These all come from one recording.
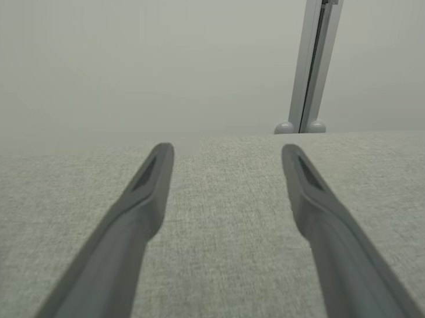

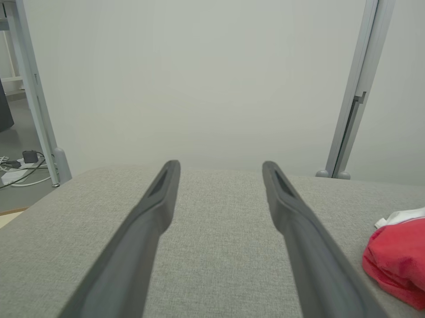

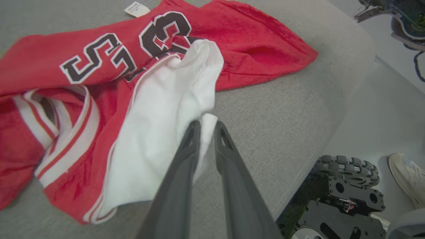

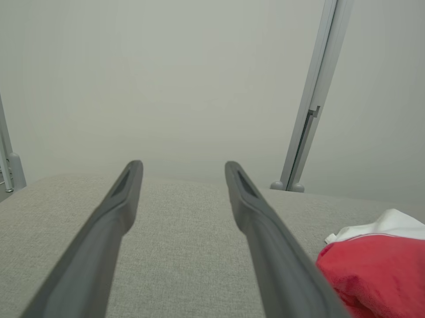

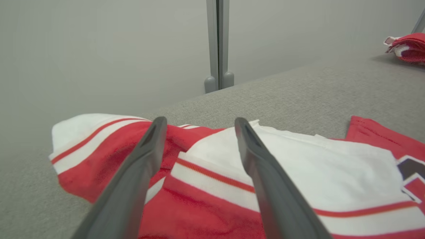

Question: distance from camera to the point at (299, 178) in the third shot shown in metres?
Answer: ~0.185 m

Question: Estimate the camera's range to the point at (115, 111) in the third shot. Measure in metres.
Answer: ~0.160 m

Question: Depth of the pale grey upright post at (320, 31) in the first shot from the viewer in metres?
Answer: ~0.491 m

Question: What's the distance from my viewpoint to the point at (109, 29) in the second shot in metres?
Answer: ~0.629 m

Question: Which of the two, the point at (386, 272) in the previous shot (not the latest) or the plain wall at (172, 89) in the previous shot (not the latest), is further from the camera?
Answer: the plain wall at (172, 89) in the previous shot (not the latest)

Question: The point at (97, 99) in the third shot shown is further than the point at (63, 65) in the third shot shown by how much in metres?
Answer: ~0.028 m

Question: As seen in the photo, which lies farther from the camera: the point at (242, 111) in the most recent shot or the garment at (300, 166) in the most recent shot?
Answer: the point at (242, 111) in the most recent shot

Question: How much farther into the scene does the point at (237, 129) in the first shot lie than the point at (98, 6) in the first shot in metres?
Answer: ~0.134 m

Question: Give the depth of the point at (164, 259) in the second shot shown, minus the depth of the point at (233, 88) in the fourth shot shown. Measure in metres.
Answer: -0.390 m

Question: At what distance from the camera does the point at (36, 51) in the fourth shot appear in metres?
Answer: ~0.588 m

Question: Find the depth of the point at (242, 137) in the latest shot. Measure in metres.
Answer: ~0.091 m

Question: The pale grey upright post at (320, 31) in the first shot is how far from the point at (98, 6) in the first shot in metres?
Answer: ~0.380 m

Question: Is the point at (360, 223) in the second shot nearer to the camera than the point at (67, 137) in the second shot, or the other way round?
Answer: the point at (360, 223) in the second shot

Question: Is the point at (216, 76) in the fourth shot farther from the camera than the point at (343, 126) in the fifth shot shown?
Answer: yes

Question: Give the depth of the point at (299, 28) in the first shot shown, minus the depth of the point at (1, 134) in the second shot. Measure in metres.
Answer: -1.308 m

